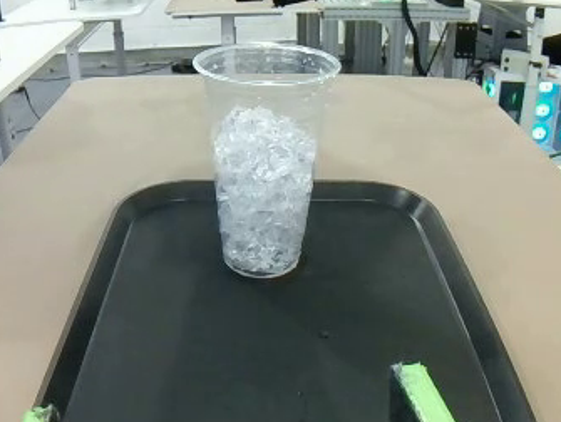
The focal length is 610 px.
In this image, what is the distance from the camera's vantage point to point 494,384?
1.097ft

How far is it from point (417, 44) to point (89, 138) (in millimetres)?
1852

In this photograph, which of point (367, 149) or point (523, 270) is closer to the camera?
point (523, 270)

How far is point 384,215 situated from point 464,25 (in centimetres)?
215.0

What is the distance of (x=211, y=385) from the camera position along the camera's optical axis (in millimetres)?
336

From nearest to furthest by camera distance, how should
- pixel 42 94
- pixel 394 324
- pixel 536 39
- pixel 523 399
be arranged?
pixel 523 399
pixel 394 324
pixel 536 39
pixel 42 94

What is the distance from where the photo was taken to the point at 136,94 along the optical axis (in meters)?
0.775

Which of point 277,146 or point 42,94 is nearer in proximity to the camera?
point 277,146

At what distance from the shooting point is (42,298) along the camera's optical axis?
1.315 feet

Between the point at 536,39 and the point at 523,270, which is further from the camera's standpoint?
the point at 536,39

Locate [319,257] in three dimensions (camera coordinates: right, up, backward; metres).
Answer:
(0.029, -0.034, -0.453)

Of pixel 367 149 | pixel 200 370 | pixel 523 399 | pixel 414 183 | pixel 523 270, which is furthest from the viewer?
pixel 367 149

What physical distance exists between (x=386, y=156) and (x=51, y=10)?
2080mm

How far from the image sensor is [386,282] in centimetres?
42.5

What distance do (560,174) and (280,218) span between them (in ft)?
1.173

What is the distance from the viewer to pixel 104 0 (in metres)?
2.342

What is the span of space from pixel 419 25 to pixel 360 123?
6.375 feet

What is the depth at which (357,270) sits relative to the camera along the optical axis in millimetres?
437

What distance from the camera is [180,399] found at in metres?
0.327

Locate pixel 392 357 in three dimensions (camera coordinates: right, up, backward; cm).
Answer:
(6.9, -8.8, -35.9)

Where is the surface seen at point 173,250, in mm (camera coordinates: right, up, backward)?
(-81, -30, -458)

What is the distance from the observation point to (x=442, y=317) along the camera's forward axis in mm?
392

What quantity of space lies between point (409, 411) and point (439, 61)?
259.5 centimetres
